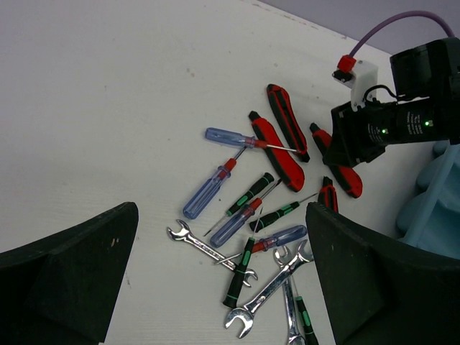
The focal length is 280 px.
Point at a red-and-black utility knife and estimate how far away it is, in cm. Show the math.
Pixel: (278, 96)
Endpoints: (273, 84), (303, 161)
Span in the image = √((303 - 273)² + (161 - 84)²) = 83 px
Physical span ≈ 15.4 cm
Distance = focal length × physical span / span in the image = 280 × 15.4 / 83 = 52.0 cm
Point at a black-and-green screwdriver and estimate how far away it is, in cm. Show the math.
Pixel: (267, 179)
Endpoints: (208, 233), (271, 175)
Span in the image = √((271 - 208)² + (233 - 175)²) = 86 px
Physical span ≈ 13.8 cm
Distance = focal length × physical span / span in the image = 280 × 13.8 / 86 = 44.9 cm
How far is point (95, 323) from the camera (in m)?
0.10
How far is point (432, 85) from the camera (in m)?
0.32
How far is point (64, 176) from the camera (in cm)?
36.3
